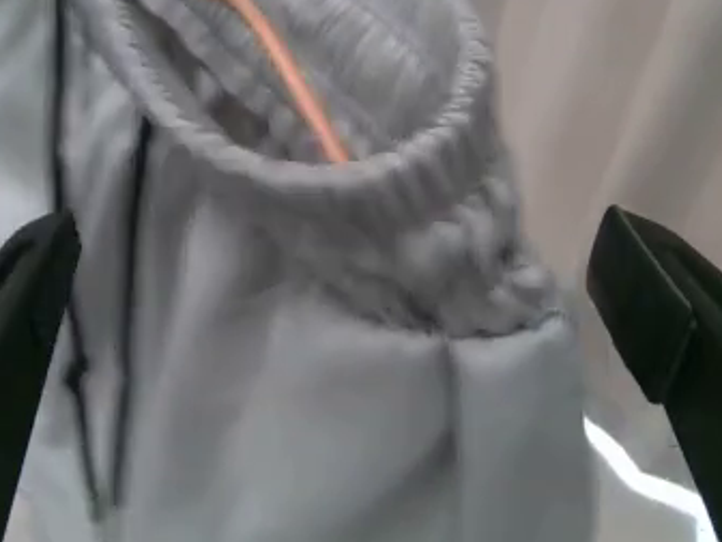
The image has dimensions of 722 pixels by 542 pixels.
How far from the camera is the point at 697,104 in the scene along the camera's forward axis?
3.154ft

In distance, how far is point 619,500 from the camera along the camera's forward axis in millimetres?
1265

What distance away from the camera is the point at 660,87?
3.211 feet

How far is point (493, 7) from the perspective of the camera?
1108mm

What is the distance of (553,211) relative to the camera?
3.902ft

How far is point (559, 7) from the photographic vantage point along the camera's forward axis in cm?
103.0

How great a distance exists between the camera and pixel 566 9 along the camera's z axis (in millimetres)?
1024

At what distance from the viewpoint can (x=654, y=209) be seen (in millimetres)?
1051

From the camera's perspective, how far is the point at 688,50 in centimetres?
93.5
